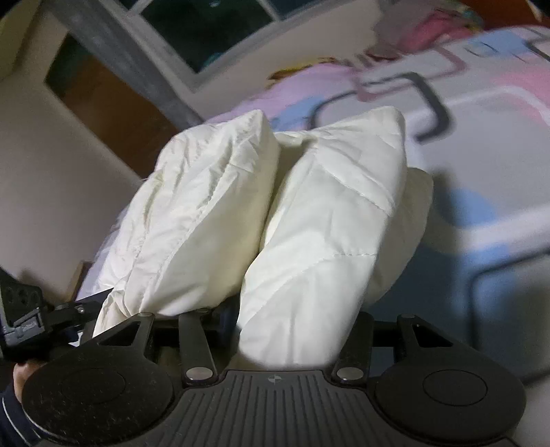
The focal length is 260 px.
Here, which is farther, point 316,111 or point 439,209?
point 316,111

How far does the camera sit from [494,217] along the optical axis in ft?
0.536

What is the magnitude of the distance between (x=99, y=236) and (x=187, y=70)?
1.776 metres

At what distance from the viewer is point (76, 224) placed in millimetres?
1907

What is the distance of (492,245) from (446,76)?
0.342 m

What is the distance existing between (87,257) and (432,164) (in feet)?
8.779

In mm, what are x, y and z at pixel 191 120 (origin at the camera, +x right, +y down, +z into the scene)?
(-708, -964, 1854)

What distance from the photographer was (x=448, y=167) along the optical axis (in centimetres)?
22.0

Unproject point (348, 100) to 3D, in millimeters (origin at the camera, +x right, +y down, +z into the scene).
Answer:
(136, -264, 426)

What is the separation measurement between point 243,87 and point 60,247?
7.064 feet

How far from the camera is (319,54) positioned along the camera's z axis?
1.453 metres

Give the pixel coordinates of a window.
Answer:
[206, 31]

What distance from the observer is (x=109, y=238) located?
848 mm

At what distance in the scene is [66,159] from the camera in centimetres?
181.9

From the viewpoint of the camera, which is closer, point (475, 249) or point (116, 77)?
point (475, 249)

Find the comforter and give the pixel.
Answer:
[206,213]

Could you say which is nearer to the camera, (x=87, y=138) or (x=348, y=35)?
(x=348, y=35)

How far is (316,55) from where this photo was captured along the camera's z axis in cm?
146.5

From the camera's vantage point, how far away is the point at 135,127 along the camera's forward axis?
6.424 ft
